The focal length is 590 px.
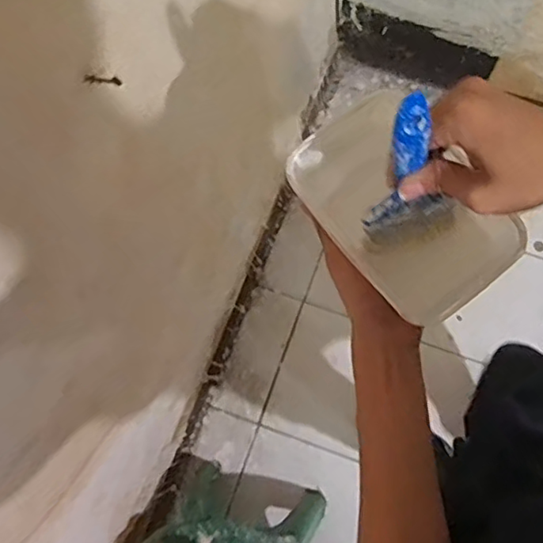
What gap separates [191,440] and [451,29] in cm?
114.5

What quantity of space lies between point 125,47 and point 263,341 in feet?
3.446

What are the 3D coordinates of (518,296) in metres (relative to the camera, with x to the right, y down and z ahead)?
(0.629, 0.060, 1.454)

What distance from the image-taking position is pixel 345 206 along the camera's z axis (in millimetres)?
497

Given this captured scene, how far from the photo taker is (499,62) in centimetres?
140.8

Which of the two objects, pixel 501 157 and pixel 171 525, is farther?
pixel 171 525

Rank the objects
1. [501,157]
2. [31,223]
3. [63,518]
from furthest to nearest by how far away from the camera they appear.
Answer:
[63,518] → [31,223] → [501,157]

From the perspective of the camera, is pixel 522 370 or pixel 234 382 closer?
pixel 522 370

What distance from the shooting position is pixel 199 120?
0.824 meters

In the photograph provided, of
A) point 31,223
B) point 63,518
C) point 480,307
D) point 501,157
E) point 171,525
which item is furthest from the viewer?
point 480,307

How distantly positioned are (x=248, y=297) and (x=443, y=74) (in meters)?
0.797

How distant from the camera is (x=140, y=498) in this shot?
1.248 m

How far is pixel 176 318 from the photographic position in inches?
42.86

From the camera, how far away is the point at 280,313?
1528 mm

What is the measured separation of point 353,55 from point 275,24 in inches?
27.80

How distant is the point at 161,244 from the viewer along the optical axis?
35.05 inches

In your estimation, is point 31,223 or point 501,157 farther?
point 31,223

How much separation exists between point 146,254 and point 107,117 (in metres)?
0.288

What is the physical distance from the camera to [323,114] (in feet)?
5.256

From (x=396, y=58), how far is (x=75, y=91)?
126.9cm

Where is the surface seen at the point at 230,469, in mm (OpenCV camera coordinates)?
(-80, 434, 1440)

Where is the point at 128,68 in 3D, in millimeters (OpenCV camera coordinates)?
(-139, -203, 586)

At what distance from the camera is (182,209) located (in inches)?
35.61
